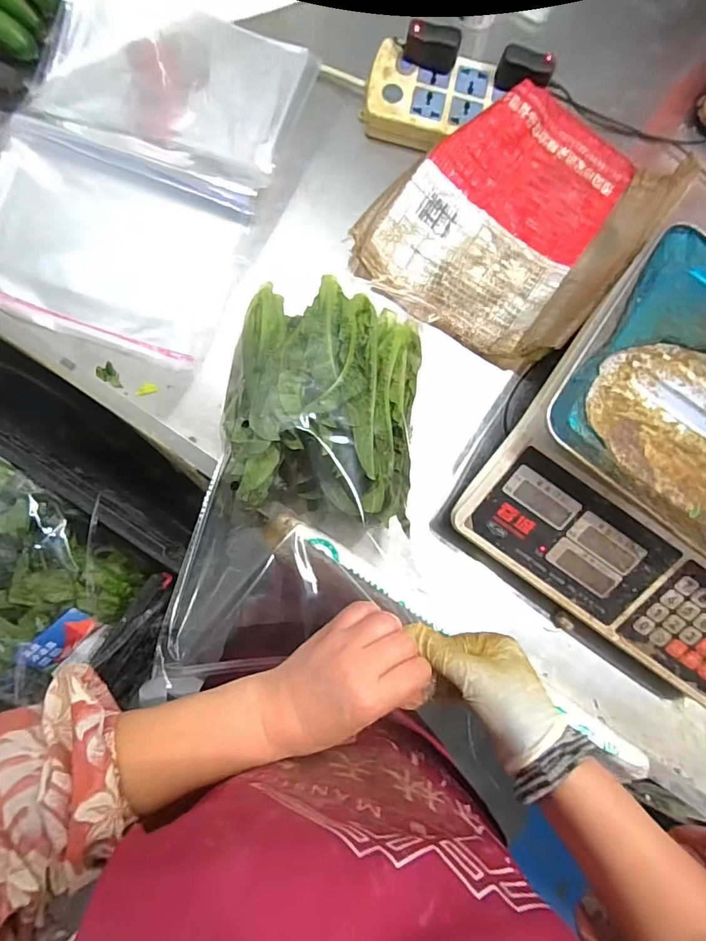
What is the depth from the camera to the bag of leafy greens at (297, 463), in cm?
39.7
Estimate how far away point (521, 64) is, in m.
0.486
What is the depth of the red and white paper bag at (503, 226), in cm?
48.8
